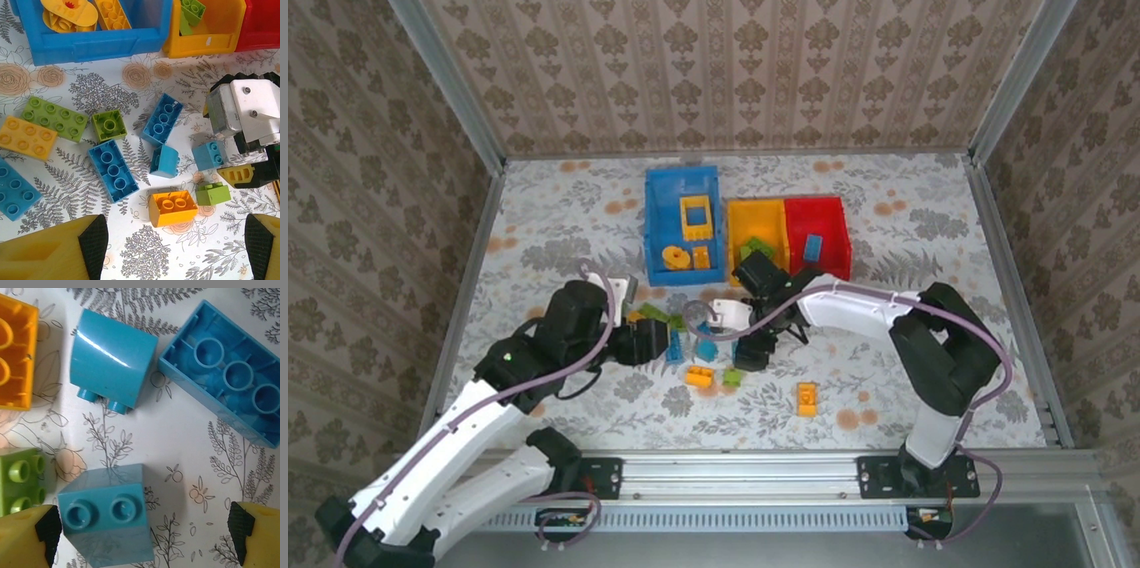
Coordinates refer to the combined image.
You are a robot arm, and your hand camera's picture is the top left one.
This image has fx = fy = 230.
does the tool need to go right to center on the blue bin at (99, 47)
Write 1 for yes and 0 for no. 0
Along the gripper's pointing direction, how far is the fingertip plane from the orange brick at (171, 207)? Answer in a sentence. Ignoring sideways offset, the orange brick at (171, 207) is ahead of the fingertips along the approach axis by 131 millimeters.
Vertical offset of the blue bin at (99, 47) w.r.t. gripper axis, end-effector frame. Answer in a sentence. In the wrist view, the vertical jog that puts the tool tip in line with the blue bin at (99, 47) is 56 millimeters up.
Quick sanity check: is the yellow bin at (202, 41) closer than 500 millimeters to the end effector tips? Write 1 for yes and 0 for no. 1
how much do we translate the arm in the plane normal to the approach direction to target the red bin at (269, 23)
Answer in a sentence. For the TCP to aim directly at the red bin at (269, 23), the required in-plane correction is 176 millimeters to the right and 84 millimeters up.
